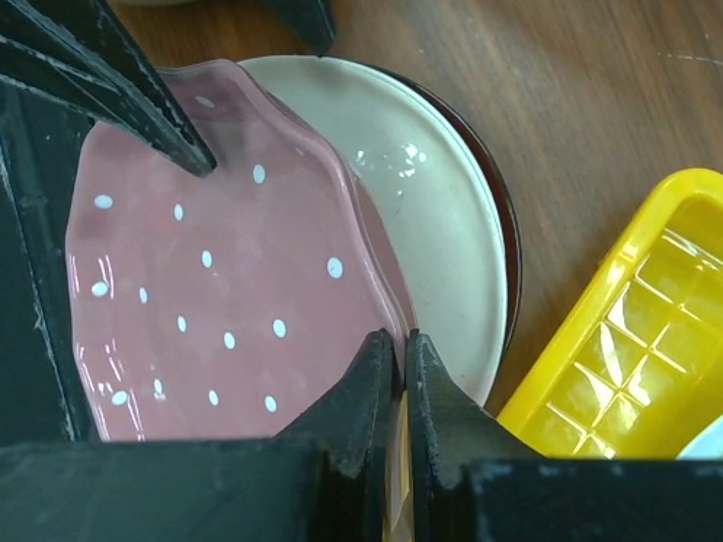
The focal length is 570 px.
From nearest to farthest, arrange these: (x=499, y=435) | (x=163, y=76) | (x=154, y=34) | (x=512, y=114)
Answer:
(x=499, y=435)
(x=163, y=76)
(x=512, y=114)
(x=154, y=34)

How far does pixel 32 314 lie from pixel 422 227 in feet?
0.843

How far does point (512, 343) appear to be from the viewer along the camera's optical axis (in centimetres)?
29.6

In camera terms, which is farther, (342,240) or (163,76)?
(163,76)

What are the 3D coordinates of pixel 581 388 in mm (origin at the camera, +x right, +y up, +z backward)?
(113, -60, -285)

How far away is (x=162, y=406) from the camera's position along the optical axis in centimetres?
23.9

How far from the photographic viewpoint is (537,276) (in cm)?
29.5

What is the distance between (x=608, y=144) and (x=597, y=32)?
60 millimetres

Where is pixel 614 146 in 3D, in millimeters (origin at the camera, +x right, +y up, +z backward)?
(132, 65, -288)

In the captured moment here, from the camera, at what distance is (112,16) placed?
0.471 ft

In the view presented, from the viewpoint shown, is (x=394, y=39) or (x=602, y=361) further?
(x=394, y=39)

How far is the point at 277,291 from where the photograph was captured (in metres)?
0.194

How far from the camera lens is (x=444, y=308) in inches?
9.27

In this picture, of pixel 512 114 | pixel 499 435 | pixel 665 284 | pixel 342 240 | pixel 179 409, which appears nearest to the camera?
pixel 499 435

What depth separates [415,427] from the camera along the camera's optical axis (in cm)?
8.6

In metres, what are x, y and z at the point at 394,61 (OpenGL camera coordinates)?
(0.019, 0.116, -0.317)

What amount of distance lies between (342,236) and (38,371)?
275 millimetres

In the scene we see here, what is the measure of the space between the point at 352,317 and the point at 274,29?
230 mm

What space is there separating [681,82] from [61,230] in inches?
14.24

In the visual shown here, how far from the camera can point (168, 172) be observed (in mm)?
224

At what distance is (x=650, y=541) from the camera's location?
0.029m

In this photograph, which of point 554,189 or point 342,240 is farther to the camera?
point 554,189

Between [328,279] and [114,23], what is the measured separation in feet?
0.285
